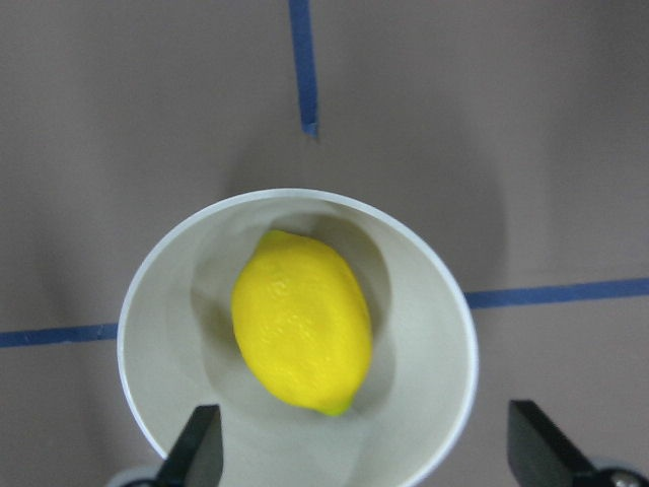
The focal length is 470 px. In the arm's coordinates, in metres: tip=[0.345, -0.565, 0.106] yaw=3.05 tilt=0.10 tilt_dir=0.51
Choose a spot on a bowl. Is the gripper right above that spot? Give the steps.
Bowl: at (178, 357)
Going straight down, the gripper lands at: (362, 353)
Offset right in the picture ≈ -0.089 m
Offset up in the picture ≈ -0.007 m
Picture right, in the arm's axes = (cos(yaw), sin(yaw)) = (cos(3.05), sin(3.05)) = (-0.996, 0.091)
Picture up, in the arm's axes = (-sin(yaw), cos(yaw)) = (-0.091, -0.996)
Move = offset right · picture right + offset up · picture up = -0.089 · (-0.996, 0.091) + (-0.007) · (-0.091, -0.996) = (0.089, -0.001) m
Goal = tip + move = (0.345, -0.565) + (0.089, -0.001) = (0.434, -0.566) m
Distance to move = √(0.089² + (-0.001)²) = 0.089 m
Lined up (within 0.02 m)? 0.089 ≥ 0.02, so no
